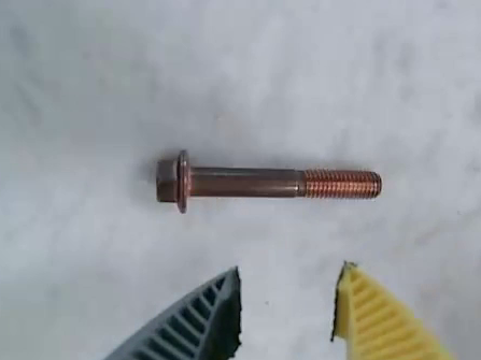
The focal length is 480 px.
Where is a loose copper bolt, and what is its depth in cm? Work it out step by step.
Location: (268, 181)
Opposite edges: (156, 183), (349, 169)
Apparent size = sqrt((349 - 156)**2 + (183 - 169)**2) = 194 px
Physical size ~ 7.0 cm
Distance = focal length * physical size / apparent size = 480 * 7.0 / 194 = 17.3 cm
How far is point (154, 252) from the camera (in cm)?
17.8
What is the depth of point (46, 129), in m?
0.167
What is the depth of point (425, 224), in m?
0.188
